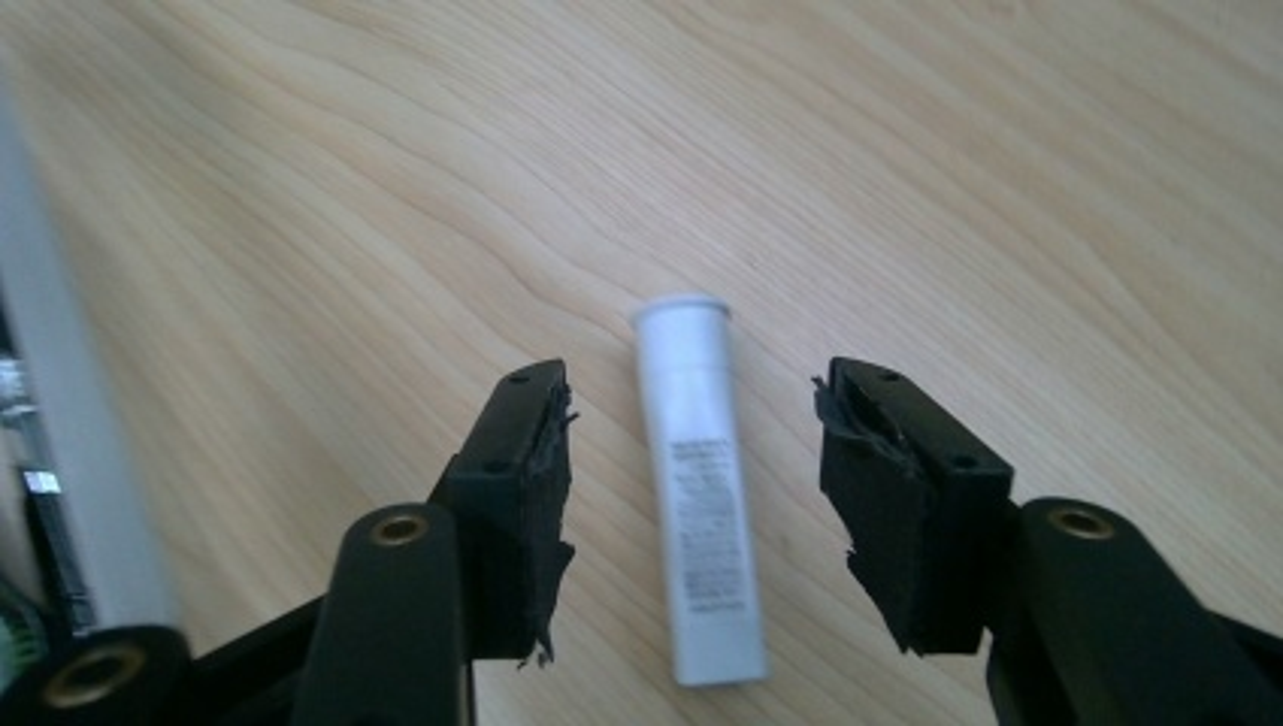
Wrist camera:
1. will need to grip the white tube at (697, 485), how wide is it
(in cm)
1.9 cm.
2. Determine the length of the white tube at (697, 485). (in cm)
8.6 cm.
